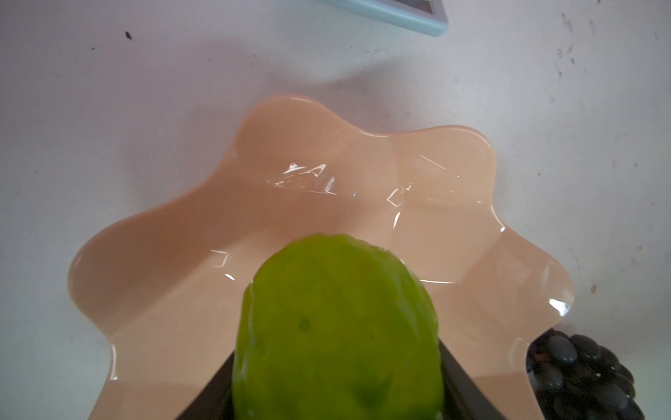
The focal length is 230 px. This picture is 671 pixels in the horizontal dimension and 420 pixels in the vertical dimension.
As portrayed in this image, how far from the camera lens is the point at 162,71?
5.87 inches

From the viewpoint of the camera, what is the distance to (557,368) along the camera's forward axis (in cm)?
18.1

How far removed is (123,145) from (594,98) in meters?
0.37

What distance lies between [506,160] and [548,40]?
10.2 cm

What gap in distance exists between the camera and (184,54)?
0.15 metres

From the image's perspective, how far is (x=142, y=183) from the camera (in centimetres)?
15.0

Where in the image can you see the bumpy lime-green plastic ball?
(337, 327)

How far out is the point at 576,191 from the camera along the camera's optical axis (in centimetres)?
21.1

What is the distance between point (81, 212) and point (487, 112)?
29.4cm

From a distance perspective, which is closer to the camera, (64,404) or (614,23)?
(64,404)

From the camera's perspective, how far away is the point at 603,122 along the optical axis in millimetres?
212

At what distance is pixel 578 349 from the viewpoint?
0.18 metres

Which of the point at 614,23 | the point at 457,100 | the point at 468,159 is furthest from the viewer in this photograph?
the point at 614,23

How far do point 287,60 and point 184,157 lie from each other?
0.301 feet

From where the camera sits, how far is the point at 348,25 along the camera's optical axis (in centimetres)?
16.6

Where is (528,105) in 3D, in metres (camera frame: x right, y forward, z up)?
(0.161, 0.197, 0.079)

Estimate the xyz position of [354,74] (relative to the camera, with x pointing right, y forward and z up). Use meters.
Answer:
(0.013, 0.168, 0.088)
